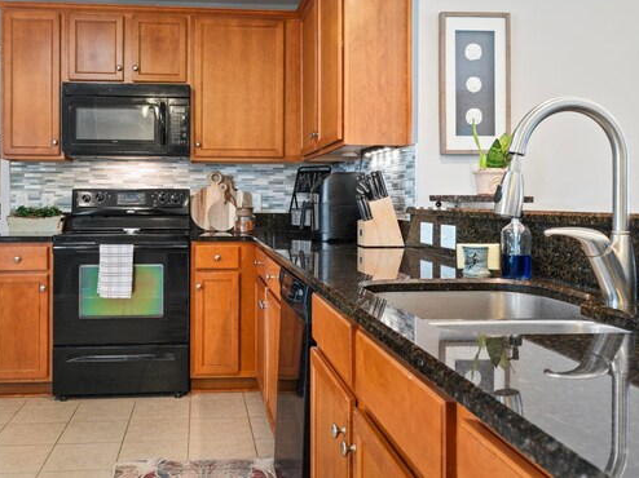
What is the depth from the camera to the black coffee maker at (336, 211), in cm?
289.3
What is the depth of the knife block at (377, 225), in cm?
253.5
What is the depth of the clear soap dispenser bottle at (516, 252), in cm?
151.4
